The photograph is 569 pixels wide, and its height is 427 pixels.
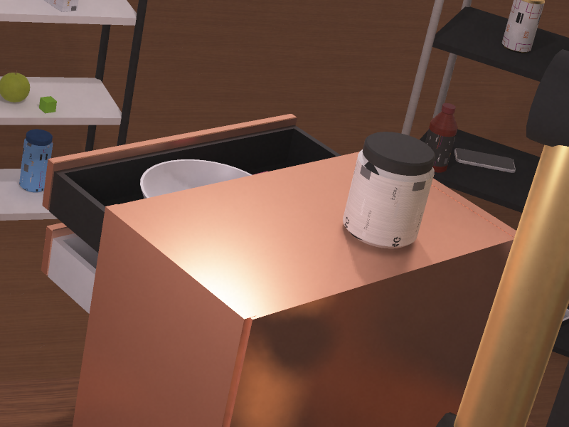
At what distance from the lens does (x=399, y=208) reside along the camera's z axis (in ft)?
4.936

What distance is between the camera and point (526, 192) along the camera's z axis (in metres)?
3.223

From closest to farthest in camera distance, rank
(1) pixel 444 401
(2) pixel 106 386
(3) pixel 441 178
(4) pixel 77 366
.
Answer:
1. (2) pixel 106 386
2. (1) pixel 444 401
3. (4) pixel 77 366
4. (3) pixel 441 178

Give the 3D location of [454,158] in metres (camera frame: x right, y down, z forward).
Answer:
(0.397, -0.129, 3.313)

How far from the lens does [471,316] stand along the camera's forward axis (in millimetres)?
1630

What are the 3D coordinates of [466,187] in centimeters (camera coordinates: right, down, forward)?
(41.1, -5.8, 318.5)

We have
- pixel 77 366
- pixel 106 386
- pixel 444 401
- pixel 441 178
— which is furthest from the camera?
pixel 441 178

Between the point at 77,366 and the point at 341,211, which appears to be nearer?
the point at 341,211

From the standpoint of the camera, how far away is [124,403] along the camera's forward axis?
1.538 m

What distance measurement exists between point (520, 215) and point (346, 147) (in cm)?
53.2

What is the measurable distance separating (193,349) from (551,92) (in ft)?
1.440

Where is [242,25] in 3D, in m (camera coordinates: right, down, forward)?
(-0.141, -0.629, 4.730)

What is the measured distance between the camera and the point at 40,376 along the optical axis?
2.799 m

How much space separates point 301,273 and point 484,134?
9.599 ft

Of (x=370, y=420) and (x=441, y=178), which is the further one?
(x=441, y=178)

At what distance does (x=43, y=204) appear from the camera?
1.633 meters

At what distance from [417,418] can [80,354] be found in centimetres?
135.6

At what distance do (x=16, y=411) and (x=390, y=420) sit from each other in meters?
0.455

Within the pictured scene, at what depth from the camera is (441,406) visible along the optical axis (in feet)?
5.527

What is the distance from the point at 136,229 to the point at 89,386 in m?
0.224

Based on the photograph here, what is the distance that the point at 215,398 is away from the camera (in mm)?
1412

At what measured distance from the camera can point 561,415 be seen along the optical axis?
7.027ft

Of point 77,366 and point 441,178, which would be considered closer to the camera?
point 77,366
